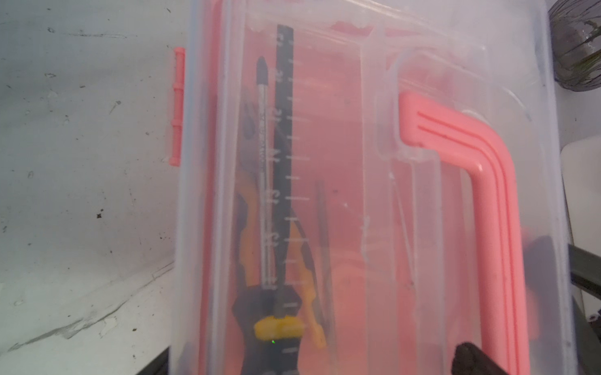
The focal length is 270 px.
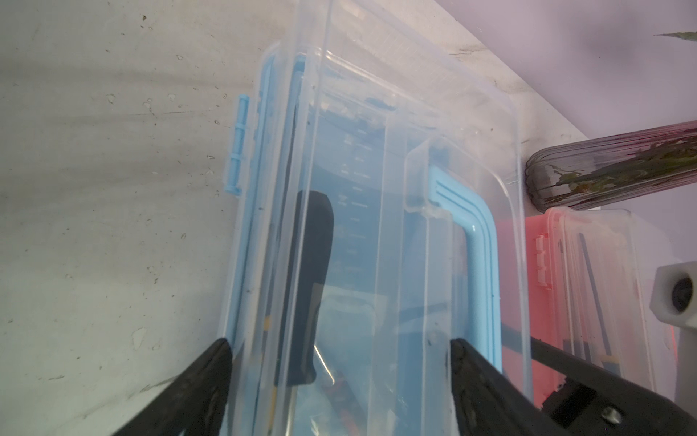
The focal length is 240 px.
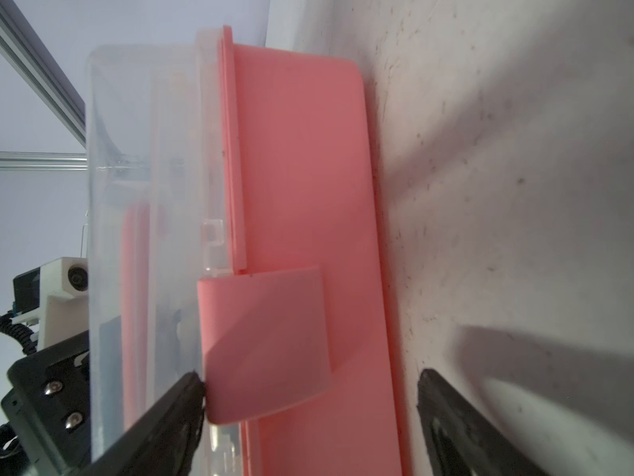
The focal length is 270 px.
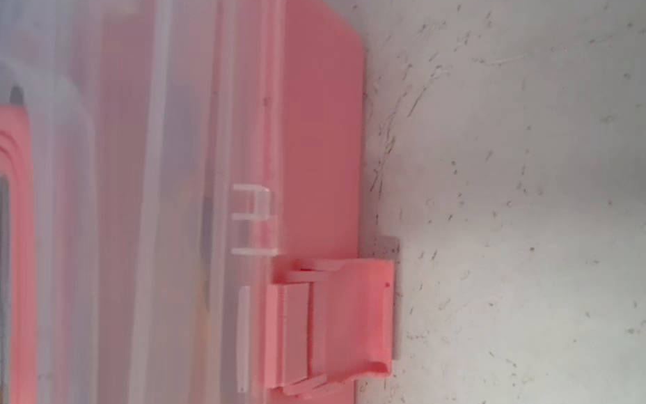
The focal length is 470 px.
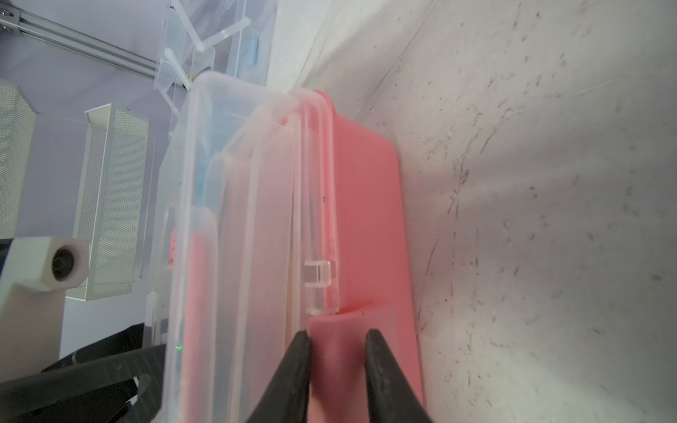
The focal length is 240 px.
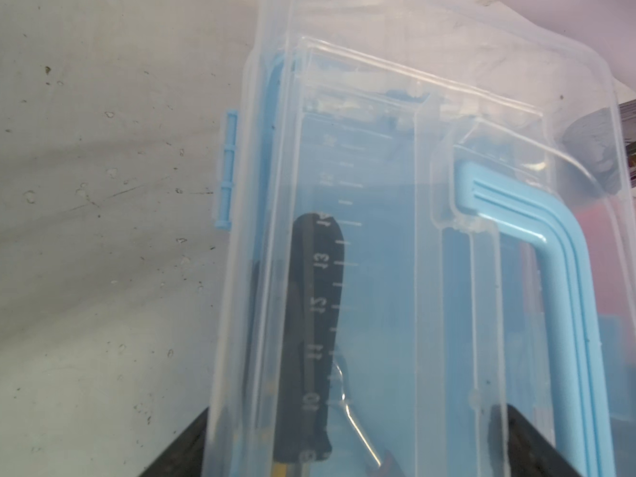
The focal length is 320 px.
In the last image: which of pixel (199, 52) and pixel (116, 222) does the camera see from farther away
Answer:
Of pixel (199, 52) and pixel (116, 222), the one with the larger depth is pixel (199, 52).
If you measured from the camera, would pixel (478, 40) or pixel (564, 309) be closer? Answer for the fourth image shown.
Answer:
Of pixel (564, 309) and pixel (478, 40), the one nearer the lens is pixel (564, 309).
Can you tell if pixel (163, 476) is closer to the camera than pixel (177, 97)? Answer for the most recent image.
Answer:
Yes.
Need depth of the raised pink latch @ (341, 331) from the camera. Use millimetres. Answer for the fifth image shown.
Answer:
The estimated depth of the raised pink latch @ (341, 331) from the camera is 91 millimetres.
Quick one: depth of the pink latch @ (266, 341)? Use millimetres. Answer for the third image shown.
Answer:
The depth of the pink latch @ (266, 341) is 99 millimetres.
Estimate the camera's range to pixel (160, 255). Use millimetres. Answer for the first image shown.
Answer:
The depth of pixel (160, 255) is 176 millimetres.
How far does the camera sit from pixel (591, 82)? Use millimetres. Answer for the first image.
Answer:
The z-distance from the camera to pixel (591, 82) is 290 millimetres.
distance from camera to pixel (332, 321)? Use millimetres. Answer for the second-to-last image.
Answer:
Pixel (332, 321) lies at roughly 92 millimetres from the camera.
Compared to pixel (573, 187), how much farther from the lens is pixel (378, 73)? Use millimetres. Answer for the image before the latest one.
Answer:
The extra depth of pixel (378, 73) over pixel (573, 187) is 90 millimetres.
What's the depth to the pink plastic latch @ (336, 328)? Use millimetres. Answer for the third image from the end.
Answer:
The camera is separated from the pink plastic latch @ (336, 328) by 178 millimetres.
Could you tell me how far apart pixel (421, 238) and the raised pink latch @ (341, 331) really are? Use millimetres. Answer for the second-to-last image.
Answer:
Between pixel (421, 238) and the raised pink latch @ (341, 331), the distance is 88 millimetres.
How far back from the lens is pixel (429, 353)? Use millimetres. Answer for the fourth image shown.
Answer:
The image puts pixel (429, 353) at a depth of 195 millimetres.
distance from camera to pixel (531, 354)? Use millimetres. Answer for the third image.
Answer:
Seen from the camera, pixel (531, 354) lies at a depth of 78 millimetres.
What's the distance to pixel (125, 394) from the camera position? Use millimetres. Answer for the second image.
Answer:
The distance between the camera and pixel (125, 394) comes out to 141 millimetres.
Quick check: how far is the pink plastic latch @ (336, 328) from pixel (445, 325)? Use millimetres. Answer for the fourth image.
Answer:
The straight-line distance between the pink plastic latch @ (336, 328) and pixel (445, 325) is 50 millimetres.
